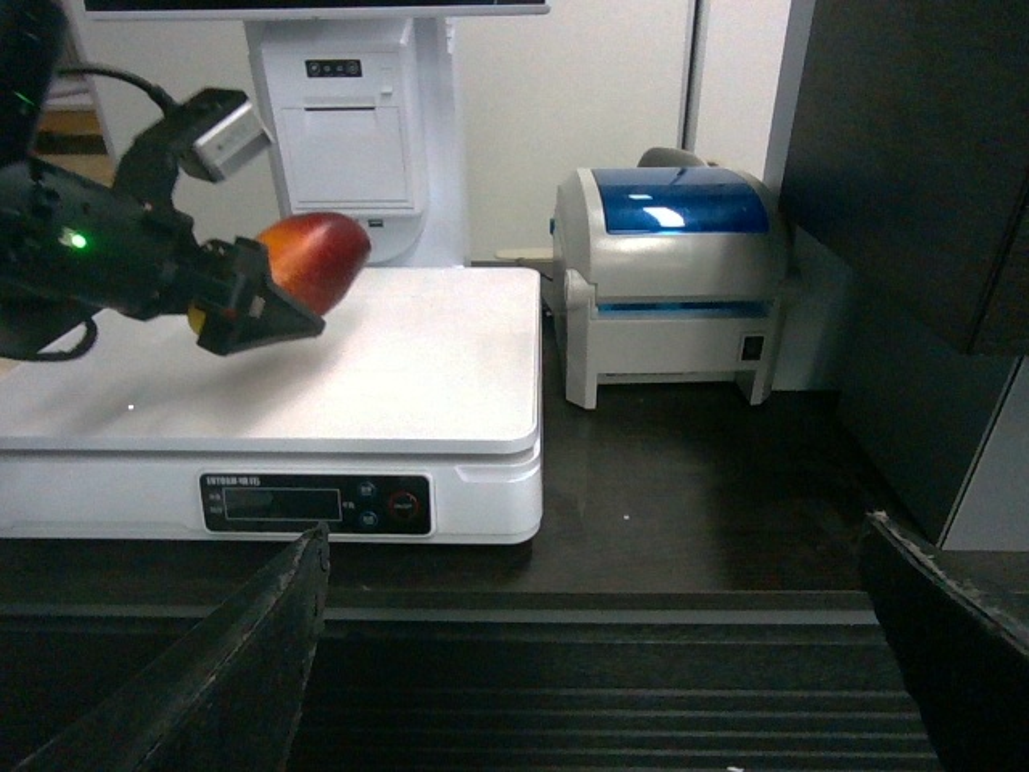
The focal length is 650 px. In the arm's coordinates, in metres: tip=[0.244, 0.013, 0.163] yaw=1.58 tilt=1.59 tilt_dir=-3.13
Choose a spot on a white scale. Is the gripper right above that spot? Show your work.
White scale: at (359, 462)
Going straight down, the gripper lands: below the picture
Gap right in the picture ≈ -0.106 m
Gap up in the picture ≈ 0.221 m
Picture right, in the arm's axes = (cos(yaw), sin(yaw)) = (cos(1.58), sin(1.58)) = (-0.009, 1.000)
Picture up, in the arm's axes = (-sin(yaw), cos(yaw)) = (-1.000, -0.009)
Move = gap right × picture right + gap up × picture up = -0.106 × (-0.009, 1.000) + 0.221 × (-1.000, -0.009) = (-0.220, -0.108) m
Target = tip + move = (0.244, 0.013) + (-0.220, -0.108) = (0.024, -0.095) m
Distance to move = √((-0.220)² + (-0.108)²) = 0.245 m
Lined up (within 0.02 m)? 0.245 ≥ 0.02, so no
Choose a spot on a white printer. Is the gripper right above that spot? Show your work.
White printer: at (669, 253)
Going straight down, the gripper lands: below the picture
Gap right in the picture ≈ 0.091 m
Gap up in the picture ≈ 0.403 m
Picture right, in the arm's axes = (cos(yaw), sin(yaw)) = (cos(1.58), sin(1.58)) = (-0.009, 1.000)
Picture up, in the arm's axes = (-sin(yaw), cos(yaw)) = (-1.000, -0.009)
Move = gap right × picture right + gap up × picture up = 0.091 × (-0.009, 1.000) + 0.403 × (-1.000, -0.009) = (-0.404, 0.087) m
Target = tip + move = (0.244, 0.013) + (-0.404, 0.087) = (-0.160, 0.100) m
Distance to move = √((-0.404)² + 0.087²) = 0.413 m
Lined up (within 0.02 m)? 0.413 ≥ 0.02, so no
